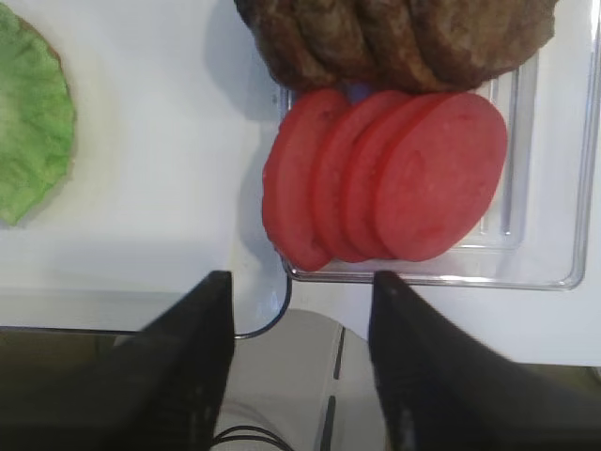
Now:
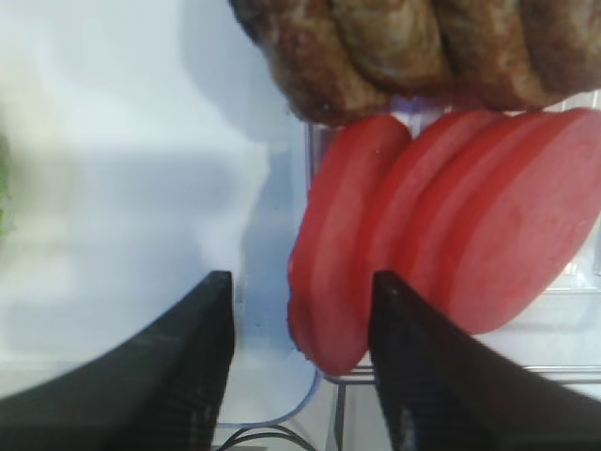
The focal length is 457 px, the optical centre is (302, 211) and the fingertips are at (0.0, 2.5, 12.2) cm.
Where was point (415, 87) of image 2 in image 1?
[349, 68]
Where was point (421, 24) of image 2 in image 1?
[347, 26]
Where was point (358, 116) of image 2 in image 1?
[313, 85]
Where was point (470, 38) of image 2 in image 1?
[380, 38]
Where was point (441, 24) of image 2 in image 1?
[363, 30]
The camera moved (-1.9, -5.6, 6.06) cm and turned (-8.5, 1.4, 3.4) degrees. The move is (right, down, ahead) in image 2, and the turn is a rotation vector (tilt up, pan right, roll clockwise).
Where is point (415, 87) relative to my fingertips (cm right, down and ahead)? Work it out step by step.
Match in image 1: (349, 68)
Lens distortion: small
Without the rotation = (349, 68) rotated by (8.5, -1.4, -3.4) degrees = (329, -13)
Shift in y = -13 - 87 = -100 px
Pixels from centre = -13 - 211 = -224 px
Depth = (focal length × move down - pixels from centre × move ahead) / shift = (457 × (-5.6) - (-224) × 6.06) / (-100) = (-2559.2 - (-1357.44)) / (-100) = -1201.76 / (-100) = 12.0 cm
Right of the camera = (x - centre x) × depth / focal length = (415 - 302) × 12.0 / 457 = 3.0 cm
Down from the camera = (y - centre y) × depth / focal length = (87 - 211) × 12.0 / 457 = -3.3 cm
Offset = (right, down, depth) - fingertips = (3.0, -3.3, 12.0) - (0.0, 2.5, 12.2) = (3.0, -5.8, -0.2) cm
Between the fingers? no
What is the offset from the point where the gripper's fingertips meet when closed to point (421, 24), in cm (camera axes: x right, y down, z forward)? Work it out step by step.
Match in image 1: (347, 26)
Lens distortion: small
Without the rotation = (347, 26) rotated by (8.5, -1.4, -3.4) degrees = (325, -60)
Shift in x = 325 - 421 = -96 px
Pixels from centre = 325 - 302 = 23 px
Depth = (focal length × move right - pixels from centre × move ahead) / shift = (457 × (-1.9) - 23 × 6.06) / (-96) = (-868.3 - 139.38) / (-96) = -1007.68 / (-96) = 10.5 cm
Right of the camera = (x - centre x) × depth / focal length = (421 - 302) × 10.5 / 457 = 2.7 cm
Down from the camera = (y - centre y) × depth / focal length = (24 - 211) × 10.5 / 457 = -4.3 cm
Offset = (right, down, depth) - fingertips = (2.7, -4.3, 10.5) - (0.0, 2.5, 12.2) = (2.7, -6.8, -1.7) cm
Between the fingers? no
